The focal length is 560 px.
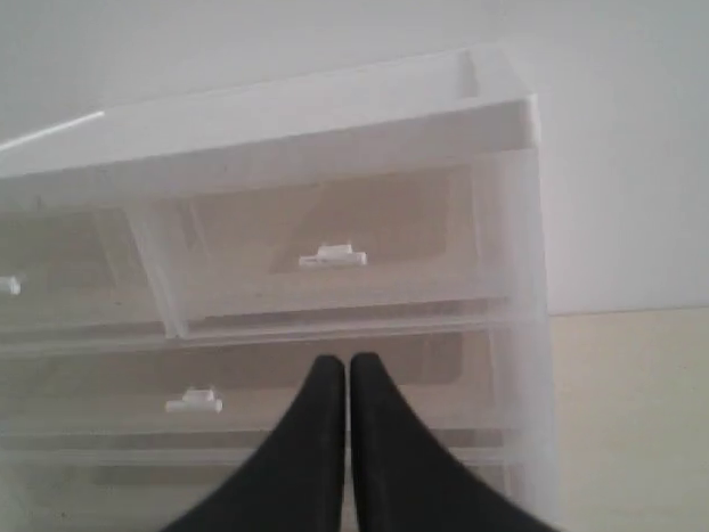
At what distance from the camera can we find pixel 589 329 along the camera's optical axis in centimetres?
49.3

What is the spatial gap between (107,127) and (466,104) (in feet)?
0.919

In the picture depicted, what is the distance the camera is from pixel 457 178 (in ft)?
0.807

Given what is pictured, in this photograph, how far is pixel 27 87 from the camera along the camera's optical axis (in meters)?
0.525

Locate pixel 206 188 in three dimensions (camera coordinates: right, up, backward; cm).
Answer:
(-6.5, 3.4, -24.7)

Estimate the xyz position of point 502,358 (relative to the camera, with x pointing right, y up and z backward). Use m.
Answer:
(0.072, -0.045, -0.277)

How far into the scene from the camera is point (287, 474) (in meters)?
0.074

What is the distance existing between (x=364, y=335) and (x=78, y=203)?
0.149 m

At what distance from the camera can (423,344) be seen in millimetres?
291

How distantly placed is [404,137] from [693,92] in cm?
32.0

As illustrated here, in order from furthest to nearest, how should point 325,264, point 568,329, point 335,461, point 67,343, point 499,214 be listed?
1. point 568,329
2. point 67,343
3. point 325,264
4. point 499,214
5. point 335,461

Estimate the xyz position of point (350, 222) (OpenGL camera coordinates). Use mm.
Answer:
(-2, 21, -265)

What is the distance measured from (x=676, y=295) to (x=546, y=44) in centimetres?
24.3

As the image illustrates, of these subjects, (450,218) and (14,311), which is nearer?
(450,218)

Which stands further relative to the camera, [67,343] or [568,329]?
[568,329]

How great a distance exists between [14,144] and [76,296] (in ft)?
0.549

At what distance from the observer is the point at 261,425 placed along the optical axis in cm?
31.5

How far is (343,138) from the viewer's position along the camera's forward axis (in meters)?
0.225

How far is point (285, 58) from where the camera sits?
0.468 metres

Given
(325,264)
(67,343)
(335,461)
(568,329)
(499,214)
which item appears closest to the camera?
(335,461)

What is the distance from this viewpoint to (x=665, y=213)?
1.527ft

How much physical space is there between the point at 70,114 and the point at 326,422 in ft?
1.774

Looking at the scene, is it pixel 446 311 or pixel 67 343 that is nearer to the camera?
pixel 446 311
